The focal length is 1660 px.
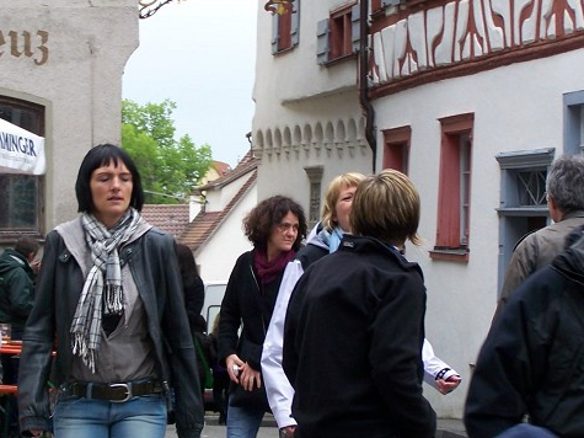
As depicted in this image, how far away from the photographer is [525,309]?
4505 mm

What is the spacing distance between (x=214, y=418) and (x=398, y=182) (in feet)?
44.5

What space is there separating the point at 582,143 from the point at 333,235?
9786 mm

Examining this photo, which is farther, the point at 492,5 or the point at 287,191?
the point at 287,191

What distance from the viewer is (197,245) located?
64.6 meters

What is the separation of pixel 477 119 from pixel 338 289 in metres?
13.9

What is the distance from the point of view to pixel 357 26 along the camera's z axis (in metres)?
23.6

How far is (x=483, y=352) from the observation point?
4577 mm

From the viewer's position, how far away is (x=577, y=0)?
53.6 ft

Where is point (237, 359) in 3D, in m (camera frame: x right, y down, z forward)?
(-0.27, 0.71, 8.35)

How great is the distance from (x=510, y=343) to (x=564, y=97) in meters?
12.5

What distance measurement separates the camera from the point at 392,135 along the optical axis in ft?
73.3

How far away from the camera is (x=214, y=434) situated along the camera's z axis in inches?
647

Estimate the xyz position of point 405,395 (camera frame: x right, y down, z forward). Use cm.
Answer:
(35, 55, 523)

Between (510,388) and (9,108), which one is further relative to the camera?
(9,108)

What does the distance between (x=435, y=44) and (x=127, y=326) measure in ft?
48.2

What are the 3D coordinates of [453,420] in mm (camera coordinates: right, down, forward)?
(1897, 2369, 19630)

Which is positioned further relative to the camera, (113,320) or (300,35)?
(300,35)

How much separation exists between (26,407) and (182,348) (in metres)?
0.61

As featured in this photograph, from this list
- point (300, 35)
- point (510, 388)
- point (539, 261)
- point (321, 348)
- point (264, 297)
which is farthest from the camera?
point (300, 35)

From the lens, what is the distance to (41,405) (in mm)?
6035

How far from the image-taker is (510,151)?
18.0m

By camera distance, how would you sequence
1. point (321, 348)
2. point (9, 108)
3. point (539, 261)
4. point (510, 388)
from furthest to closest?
point (9, 108), point (539, 261), point (321, 348), point (510, 388)
